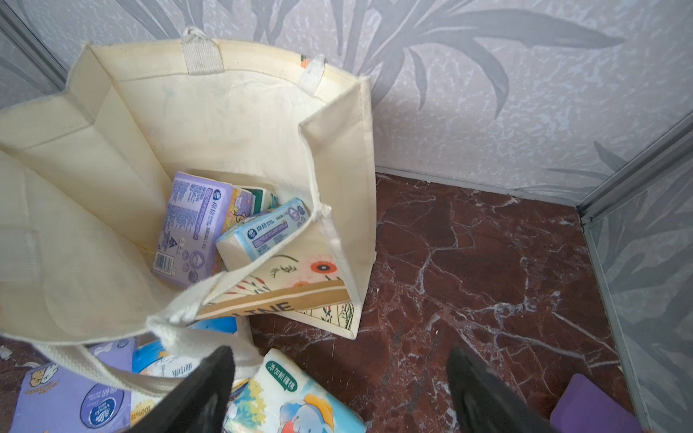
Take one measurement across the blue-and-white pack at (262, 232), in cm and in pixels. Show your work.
Real size ~ 13.6 cm
Endpoints: (220, 255), (306, 210)
Size in the image = sqrt((306 - 220)**2 + (255 - 210)**2) = 97 px
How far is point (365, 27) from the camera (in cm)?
36.6
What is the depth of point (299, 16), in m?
0.376
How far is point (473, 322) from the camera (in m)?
0.372
